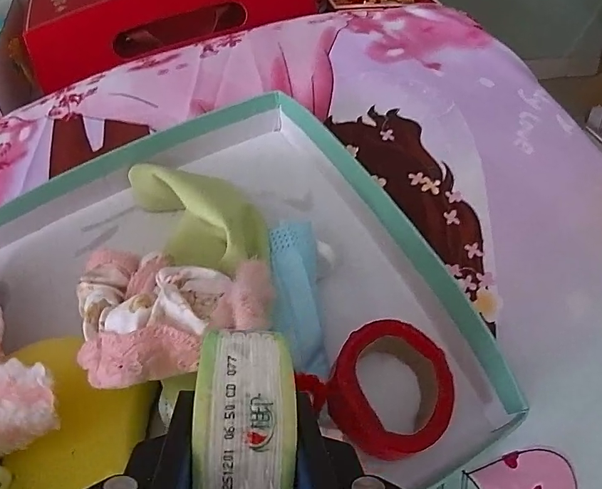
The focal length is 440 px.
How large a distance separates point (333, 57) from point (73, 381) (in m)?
0.310

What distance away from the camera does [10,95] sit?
389mm

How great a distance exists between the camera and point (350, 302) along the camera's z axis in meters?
0.213

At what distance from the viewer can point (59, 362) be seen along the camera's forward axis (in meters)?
0.156

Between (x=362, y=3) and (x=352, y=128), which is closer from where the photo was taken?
(x=352, y=128)

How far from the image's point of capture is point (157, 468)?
0.079 metres

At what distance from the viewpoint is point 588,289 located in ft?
0.701

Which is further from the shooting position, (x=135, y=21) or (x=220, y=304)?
(x=135, y=21)

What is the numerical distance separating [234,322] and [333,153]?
0.142 metres

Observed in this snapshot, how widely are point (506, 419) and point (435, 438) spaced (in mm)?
36

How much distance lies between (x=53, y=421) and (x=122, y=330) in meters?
0.051

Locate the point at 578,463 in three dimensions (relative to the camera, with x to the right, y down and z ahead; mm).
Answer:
(136, 97, 158)

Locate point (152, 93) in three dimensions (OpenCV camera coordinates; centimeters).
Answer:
(-11.5, -12.4, 32.4)

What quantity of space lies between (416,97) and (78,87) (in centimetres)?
29.1

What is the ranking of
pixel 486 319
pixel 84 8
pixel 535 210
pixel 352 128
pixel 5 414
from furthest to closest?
pixel 84 8 > pixel 352 128 > pixel 535 210 > pixel 486 319 > pixel 5 414

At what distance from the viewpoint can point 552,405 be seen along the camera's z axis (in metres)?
0.176

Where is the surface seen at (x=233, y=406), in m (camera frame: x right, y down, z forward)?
(-0.015, 0.038, 0.096)

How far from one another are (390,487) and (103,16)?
0.486m

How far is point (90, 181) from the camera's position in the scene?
24.6cm

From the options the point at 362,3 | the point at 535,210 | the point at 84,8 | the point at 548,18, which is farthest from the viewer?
the point at 548,18

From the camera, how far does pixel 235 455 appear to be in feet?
0.292

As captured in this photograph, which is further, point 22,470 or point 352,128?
point 352,128

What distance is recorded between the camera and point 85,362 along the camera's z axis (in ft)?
0.442
